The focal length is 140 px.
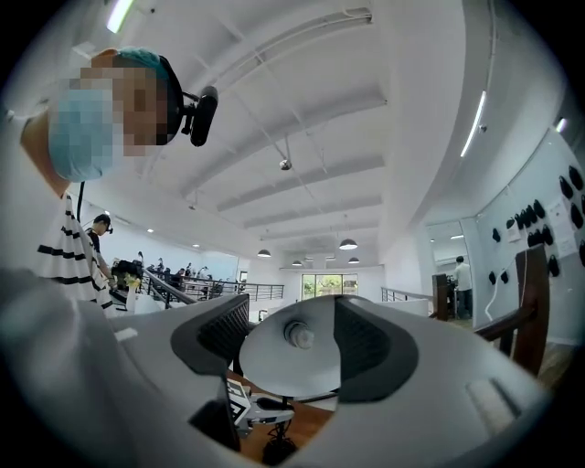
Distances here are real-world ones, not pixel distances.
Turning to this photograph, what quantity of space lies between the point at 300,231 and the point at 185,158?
4824 millimetres

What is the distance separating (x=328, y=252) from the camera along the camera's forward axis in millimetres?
6688

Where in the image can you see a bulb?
(294,335)

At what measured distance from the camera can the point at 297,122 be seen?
214.7 centimetres

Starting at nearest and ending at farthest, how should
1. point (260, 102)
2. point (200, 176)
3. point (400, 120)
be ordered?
point (400, 120) < point (260, 102) < point (200, 176)

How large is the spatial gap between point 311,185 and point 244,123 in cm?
222.3

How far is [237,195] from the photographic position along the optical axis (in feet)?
14.42

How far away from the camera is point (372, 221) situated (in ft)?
16.11

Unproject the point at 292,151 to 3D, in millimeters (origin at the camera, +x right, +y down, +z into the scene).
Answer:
(63, -1732, 2795)

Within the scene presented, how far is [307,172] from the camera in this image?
3.39 meters

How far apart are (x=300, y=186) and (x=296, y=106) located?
2.13m

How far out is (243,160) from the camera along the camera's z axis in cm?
306.0

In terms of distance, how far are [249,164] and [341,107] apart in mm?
2370

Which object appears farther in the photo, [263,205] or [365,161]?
[263,205]

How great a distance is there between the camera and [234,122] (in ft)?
7.09

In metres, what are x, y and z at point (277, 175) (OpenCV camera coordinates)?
(-0.314, -1.454, 3.552)

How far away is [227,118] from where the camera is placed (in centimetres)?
205.1

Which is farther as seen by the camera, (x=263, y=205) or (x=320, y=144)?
(x=263, y=205)
